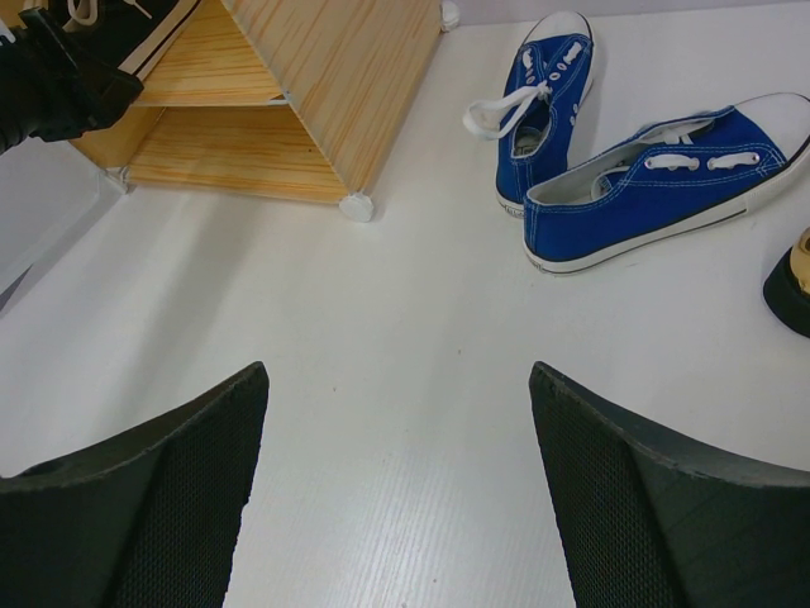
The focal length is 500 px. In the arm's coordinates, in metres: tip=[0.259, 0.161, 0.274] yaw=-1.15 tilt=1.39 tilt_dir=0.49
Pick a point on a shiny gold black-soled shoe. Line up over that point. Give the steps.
Shiny gold black-soled shoe: at (786, 290)
Spot straight below the gripper: (512, 499)
Error right in the image ≈ 0.208 m
Error up in the image ≈ 0.122 m
Image right, in the arm's axes = (cos(yaw), sin(yaw)) = (cos(-1.15), sin(-1.15)) = (0.408, -0.913)
Image up, in the arm's axes = (-sin(yaw), cos(yaw)) = (0.913, 0.408)
Move = error right × image right + error up × image up = 0.208 × (0.408, -0.913) + 0.122 × (0.913, 0.408) = (0.196, -0.140) m
Target = tip + move = (0.259, 0.161) + (0.196, -0.140) = (0.455, 0.021) m
Distance to move = √(0.196² + (-0.140)²) = 0.241 m
Lined up already (within 0.02 m)? 0.241 ≥ 0.02, so no
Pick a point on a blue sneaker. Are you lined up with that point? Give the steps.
Blue sneaker: at (687, 174)
Spot straight below the gripper: (512, 499)
Error right in the image ≈ 0.169 m
Error up in the image ≈ 0.224 m
Image right, in the arm's axes = (cos(yaw), sin(yaw)) = (cos(-1.15), sin(-1.15)) = (0.408, -0.913)
Image up, in the arm's axes = (-sin(yaw), cos(yaw)) = (0.913, 0.408)
Move = error right × image right + error up × image up = 0.169 × (0.408, -0.913) + 0.224 × (0.913, 0.408) = (0.273, -0.063) m
Target = tip + move = (0.259, 0.161) + (0.273, -0.063) = (0.532, 0.098) m
Distance to move = √(0.273² + (-0.063)²) = 0.280 m
Lined up (within 0.02 m)? 0.280 ≥ 0.02, so no
